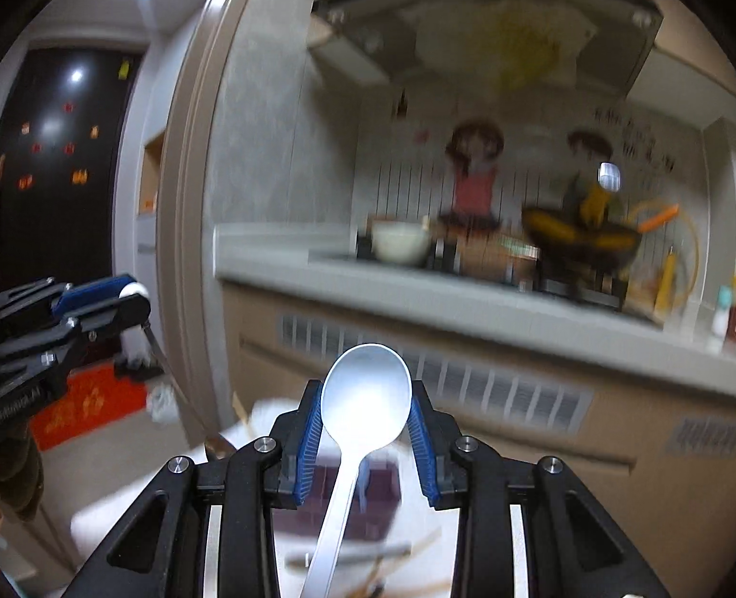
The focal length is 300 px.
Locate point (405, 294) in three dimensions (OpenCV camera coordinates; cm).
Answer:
(5.4, -0.6, 41.9)

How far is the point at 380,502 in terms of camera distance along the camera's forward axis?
10.86 inches

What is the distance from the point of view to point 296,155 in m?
0.794

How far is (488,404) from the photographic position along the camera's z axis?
15.89 inches

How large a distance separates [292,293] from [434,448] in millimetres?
514

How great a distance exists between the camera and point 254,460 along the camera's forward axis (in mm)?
68

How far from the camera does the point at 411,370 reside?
1.514ft

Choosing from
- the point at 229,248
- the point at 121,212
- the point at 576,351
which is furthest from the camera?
the point at 121,212

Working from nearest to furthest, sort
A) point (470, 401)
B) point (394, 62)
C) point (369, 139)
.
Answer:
point (470, 401), point (394, 62), point (369, 139)

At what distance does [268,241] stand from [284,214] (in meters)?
0.107

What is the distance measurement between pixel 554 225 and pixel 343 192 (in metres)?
0.775

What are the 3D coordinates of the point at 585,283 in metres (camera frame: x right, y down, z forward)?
(0.446, -0.037, 0.487)

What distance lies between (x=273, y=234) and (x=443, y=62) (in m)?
0.751

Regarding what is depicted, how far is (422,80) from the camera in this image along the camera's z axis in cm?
86.6

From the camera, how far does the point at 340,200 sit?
3.410 ft

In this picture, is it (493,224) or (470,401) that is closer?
(470,401)

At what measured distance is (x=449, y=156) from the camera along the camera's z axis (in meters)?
0.894

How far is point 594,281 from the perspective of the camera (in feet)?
1.558

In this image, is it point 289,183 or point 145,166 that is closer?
point 289,183

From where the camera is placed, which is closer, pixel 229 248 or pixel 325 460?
pixel 325 460

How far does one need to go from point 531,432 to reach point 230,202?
0.784 m

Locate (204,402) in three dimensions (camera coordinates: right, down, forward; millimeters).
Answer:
(-434, 271, 662)

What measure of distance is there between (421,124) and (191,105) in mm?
755
